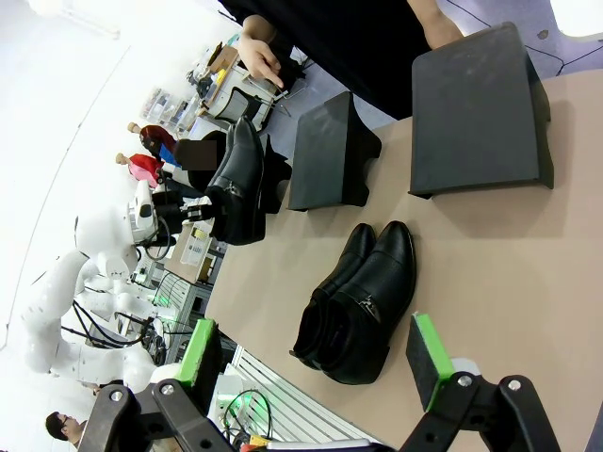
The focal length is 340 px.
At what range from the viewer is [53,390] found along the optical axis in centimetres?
317.3

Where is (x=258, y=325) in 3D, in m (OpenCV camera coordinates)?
(-0.112, 0.238, 0.852)

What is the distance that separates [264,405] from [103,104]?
488.2 centimetres

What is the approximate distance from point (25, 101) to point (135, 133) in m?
1.824

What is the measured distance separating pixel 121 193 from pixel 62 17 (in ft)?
9.839

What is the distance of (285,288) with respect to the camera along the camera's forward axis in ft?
2.682

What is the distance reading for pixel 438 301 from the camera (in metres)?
0.461

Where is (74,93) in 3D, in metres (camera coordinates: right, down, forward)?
(-3.243, -1.981, 3.832)

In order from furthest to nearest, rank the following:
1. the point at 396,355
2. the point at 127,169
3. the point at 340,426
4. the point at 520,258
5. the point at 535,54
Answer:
the point at 127,169 > the point at 535,54 > the point at 340,426 > the point at 396,355 > the point at 520,258

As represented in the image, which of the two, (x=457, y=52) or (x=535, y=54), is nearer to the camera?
(x=457, y=52)

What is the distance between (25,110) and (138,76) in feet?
5.957

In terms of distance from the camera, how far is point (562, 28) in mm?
391

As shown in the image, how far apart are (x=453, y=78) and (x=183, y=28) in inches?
212.53

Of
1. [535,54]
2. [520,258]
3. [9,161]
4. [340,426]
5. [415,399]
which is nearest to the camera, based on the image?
[520,258]

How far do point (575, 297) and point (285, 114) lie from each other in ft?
13.844

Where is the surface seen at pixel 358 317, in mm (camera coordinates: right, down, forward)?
(79, 121, 470)

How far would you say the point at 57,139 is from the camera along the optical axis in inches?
149.09

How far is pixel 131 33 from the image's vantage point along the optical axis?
13.328ft

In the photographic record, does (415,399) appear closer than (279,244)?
Yes

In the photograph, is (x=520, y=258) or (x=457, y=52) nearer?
(x=520, y=258)

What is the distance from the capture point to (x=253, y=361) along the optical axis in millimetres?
1072

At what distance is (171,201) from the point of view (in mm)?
662

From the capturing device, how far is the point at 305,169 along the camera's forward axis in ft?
2.577
